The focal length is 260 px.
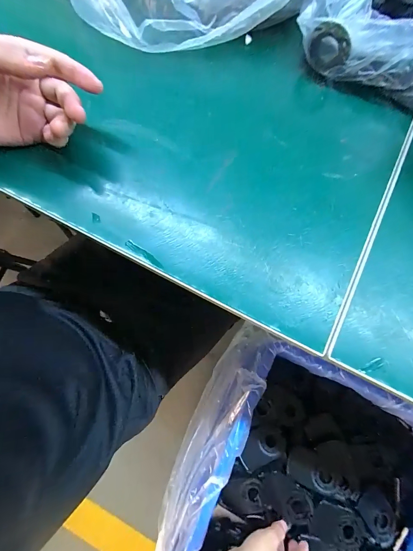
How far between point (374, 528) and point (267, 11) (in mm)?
769

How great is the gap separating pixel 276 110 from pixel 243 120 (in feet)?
0.170

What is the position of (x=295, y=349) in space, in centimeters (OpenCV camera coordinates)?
(16.7, 13.9, 48.6)

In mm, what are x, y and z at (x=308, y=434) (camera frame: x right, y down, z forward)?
(194, 302, 494)

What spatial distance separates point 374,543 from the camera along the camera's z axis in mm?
453

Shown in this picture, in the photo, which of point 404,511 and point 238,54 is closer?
point 238,54

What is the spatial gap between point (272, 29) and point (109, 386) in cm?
52.1

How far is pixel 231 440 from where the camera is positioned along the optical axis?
447 millimetres

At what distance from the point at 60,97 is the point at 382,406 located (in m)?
0.655

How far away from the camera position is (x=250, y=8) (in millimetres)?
257

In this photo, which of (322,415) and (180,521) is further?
(322,415)

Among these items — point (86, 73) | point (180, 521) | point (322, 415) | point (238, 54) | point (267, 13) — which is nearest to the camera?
point (86, 73)

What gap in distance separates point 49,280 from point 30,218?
1.136 metres

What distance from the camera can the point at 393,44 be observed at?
0.242m

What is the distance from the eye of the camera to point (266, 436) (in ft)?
1.643

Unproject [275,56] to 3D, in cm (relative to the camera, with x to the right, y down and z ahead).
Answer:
(8.5, -27.1, 32.1)

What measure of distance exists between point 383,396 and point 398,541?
0.248 metres

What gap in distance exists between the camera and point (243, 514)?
1.527 ft

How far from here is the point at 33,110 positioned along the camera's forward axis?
0.768 ft

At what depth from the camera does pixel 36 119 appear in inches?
9.40

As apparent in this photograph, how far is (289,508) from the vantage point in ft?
1.473

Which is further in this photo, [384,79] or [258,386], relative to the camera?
[258,386]

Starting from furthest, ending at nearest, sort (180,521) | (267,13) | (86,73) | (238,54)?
1. (180,521)
2. (238,54)
3. (267,13)
4. (86,73)
